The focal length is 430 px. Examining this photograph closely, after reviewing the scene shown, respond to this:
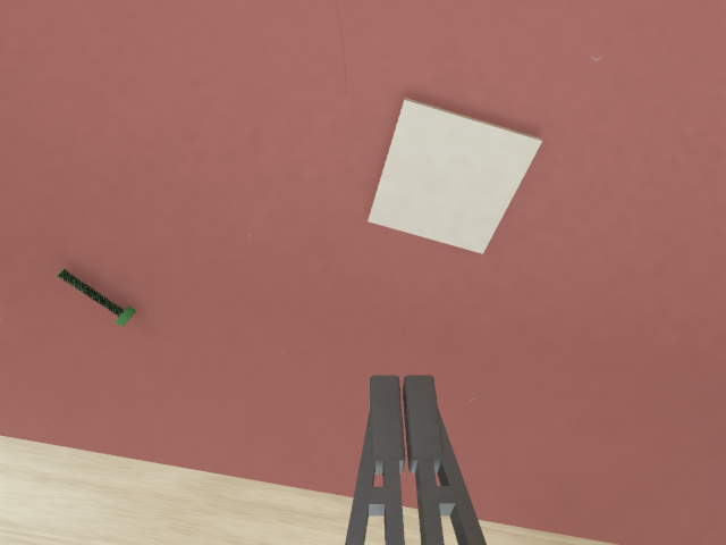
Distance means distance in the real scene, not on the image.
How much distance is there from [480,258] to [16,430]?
519 millimetres

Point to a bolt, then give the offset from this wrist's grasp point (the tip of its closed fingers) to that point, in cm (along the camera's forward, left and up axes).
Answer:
[99,298], offset (19.7, 19.8, 1.0)

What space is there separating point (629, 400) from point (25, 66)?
432 mm

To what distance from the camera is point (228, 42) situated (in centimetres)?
20.1

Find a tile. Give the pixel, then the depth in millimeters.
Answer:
(449, 176), 224 millimeters

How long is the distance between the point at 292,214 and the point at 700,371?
0.959 feet

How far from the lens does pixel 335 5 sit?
0.614 ft

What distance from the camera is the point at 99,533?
526 mm

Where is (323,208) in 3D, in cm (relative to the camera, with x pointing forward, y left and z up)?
(24.9, 2.3, 3.7)

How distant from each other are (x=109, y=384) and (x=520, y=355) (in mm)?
352

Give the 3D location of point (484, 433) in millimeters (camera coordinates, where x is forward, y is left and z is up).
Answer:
(361, -103, -136)

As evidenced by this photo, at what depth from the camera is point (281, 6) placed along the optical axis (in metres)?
0.19

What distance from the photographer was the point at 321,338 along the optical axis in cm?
31.6

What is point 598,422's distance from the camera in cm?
33.5

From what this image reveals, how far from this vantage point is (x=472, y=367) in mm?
314

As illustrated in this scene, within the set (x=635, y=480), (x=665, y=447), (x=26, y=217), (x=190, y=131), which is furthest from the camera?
(x=635, y=480)

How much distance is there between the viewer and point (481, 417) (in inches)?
13.72

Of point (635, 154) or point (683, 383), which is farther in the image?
point (683, 383)

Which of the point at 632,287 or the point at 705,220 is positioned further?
the point at 632,287
